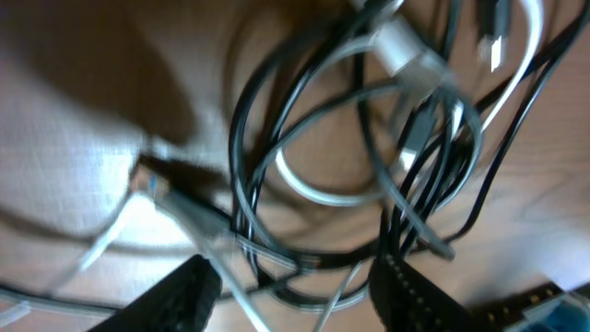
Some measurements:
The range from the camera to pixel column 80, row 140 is 100 millimetres.
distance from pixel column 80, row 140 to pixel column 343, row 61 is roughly 100 millimetres
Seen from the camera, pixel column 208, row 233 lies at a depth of 124 millimetres.
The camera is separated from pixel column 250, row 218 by 121 millimetres.
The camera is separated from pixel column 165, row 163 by 116 millimetres.
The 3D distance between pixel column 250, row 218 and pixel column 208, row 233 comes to 20 millimetres.
